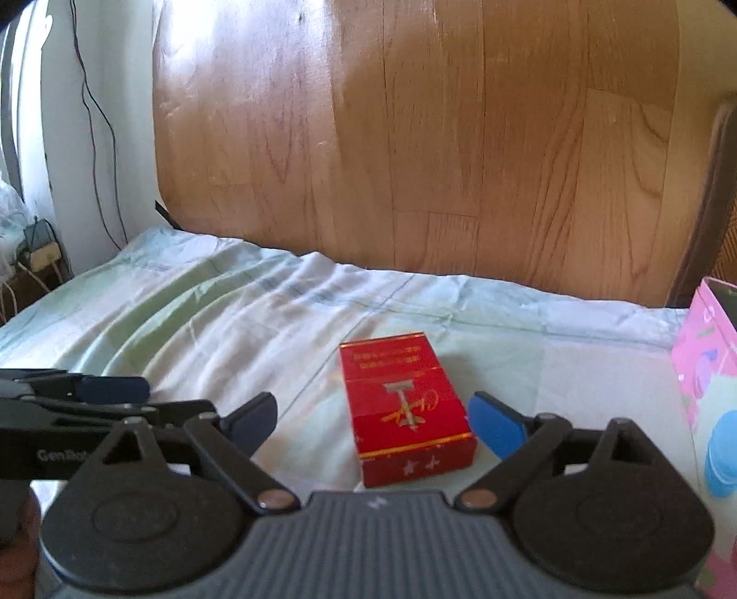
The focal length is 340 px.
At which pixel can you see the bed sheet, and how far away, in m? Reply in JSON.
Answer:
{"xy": [231, 323], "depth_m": 0.266}

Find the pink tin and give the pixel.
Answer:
[704,350]

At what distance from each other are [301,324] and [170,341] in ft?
0.374

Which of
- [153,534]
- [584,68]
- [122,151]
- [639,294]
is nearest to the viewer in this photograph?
[153,534]

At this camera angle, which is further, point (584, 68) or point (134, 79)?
point (134, 79)

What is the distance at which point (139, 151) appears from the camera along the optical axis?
452 millimetres

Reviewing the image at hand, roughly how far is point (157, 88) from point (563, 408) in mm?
645

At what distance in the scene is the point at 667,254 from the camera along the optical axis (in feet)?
0.778

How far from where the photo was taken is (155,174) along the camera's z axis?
46.4cm

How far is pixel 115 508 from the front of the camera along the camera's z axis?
42mm

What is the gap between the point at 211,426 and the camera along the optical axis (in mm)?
83

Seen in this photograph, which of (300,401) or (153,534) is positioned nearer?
(153,534)

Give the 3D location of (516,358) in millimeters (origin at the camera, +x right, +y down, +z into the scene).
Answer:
(96, 28, 223)

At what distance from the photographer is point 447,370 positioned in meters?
0.217

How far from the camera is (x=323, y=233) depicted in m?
0.385

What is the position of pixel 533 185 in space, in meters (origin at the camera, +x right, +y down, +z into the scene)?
(0.142, -0.120, 0.271)

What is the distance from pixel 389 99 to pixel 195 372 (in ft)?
0.928

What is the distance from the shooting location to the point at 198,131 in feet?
1.226

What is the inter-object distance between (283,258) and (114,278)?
284 millimetres
